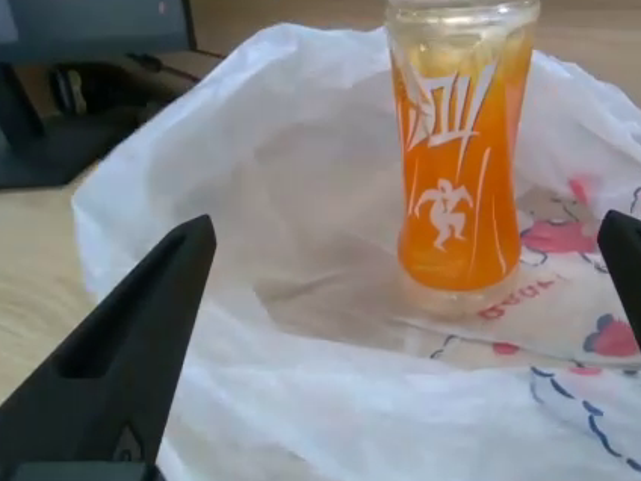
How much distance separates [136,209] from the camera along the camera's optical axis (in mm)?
193

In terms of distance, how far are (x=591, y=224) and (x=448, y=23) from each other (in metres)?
0.176

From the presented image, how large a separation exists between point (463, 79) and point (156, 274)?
152 mm

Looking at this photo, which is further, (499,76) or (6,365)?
(6,365)

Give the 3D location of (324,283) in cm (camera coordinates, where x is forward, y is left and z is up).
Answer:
(29.9, -0.3, -2.6)

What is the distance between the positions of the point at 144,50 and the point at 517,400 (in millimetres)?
446

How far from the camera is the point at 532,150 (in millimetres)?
314

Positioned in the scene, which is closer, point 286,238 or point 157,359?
point 157,359

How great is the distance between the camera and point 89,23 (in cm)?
47.4

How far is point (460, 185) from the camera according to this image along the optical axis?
0.227 metres

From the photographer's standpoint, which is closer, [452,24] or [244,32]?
[452,24]

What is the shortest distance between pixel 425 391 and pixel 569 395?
5.4 cm

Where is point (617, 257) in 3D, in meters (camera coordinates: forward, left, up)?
(0.104, -0.066, -0.004)

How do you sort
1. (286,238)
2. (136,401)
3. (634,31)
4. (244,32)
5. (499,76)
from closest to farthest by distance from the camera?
(136,401), (499,76), (286,238), (634,31), (244,32)

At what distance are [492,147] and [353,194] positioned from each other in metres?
0.128

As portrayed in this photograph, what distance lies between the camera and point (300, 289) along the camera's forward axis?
11.55 inches

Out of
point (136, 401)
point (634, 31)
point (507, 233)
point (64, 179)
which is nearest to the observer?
point (136, 401)

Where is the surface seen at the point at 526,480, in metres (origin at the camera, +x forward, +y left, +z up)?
(0.159, -0.069, -0.081)

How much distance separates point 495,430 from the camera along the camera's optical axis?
171 millimetres

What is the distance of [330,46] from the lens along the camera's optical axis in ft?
0.856

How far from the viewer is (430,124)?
0.215 m

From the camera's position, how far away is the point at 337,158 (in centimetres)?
31.1

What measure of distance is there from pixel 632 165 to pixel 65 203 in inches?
17.46
